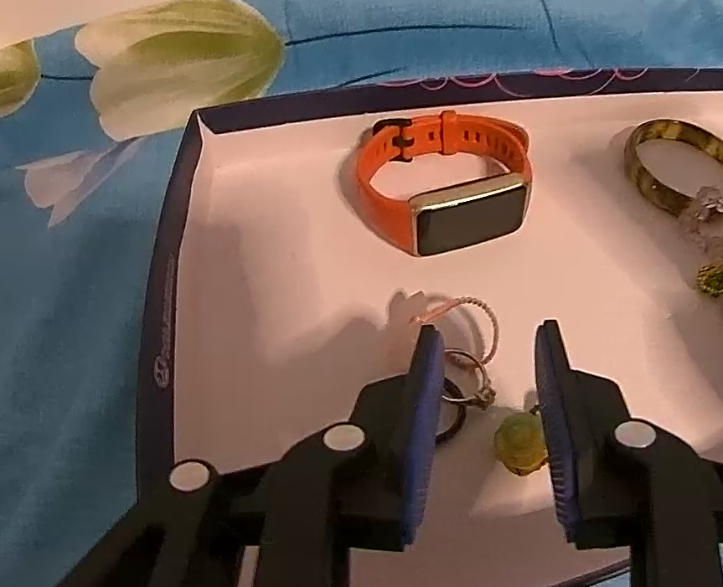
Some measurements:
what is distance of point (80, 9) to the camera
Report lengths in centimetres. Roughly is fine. 24 centimetres
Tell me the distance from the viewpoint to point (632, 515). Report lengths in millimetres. 65 millimetres
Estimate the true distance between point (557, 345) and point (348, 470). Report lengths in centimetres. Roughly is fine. 5 centimetres
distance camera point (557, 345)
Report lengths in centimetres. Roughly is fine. 11 centimetres
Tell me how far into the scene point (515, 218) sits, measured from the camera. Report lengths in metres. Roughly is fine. 0.18 metres
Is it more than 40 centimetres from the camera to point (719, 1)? nope
